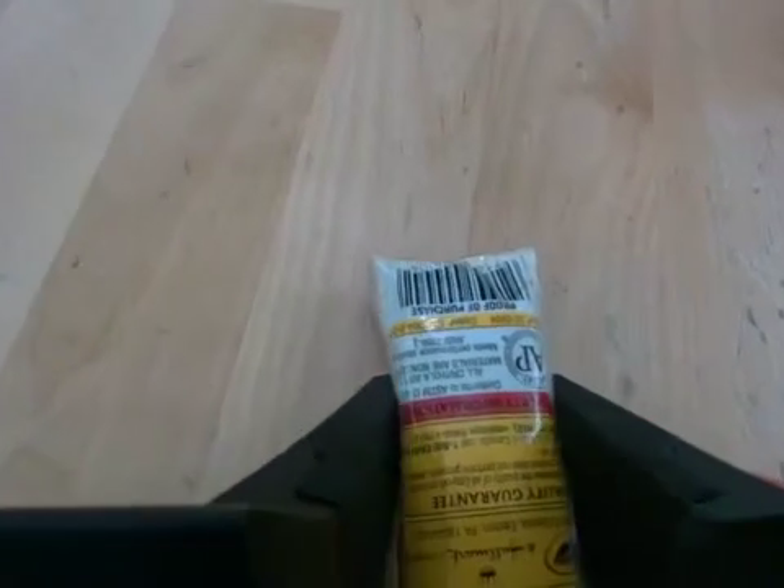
- Check the distance from my fingertips to the glue-stick-style tube. I need it in cm.
- roughly 1.9 cm
